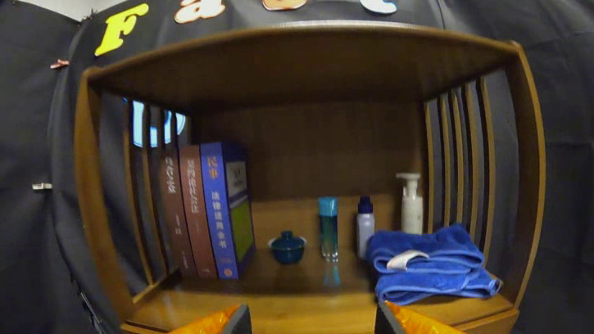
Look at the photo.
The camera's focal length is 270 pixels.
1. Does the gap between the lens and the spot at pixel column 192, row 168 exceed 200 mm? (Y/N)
Y.
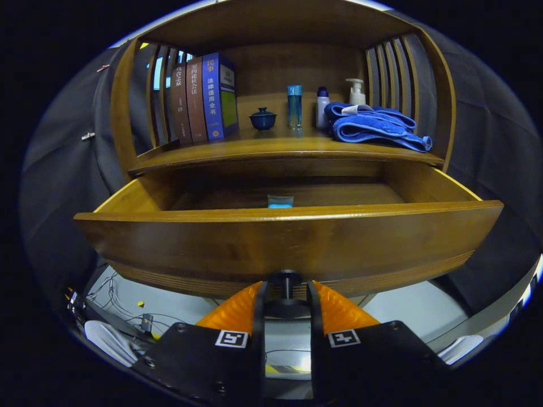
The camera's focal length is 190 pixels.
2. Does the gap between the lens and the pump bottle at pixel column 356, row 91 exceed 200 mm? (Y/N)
Y.
